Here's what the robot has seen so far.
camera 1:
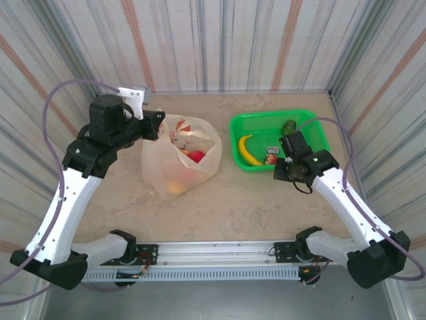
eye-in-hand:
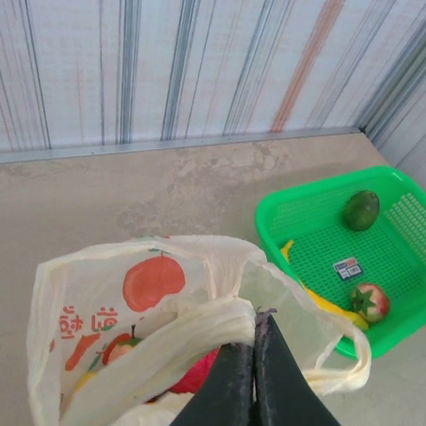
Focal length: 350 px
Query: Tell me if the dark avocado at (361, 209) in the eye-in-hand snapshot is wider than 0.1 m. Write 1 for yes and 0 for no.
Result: 0
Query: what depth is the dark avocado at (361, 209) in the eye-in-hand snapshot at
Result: 0.630 m
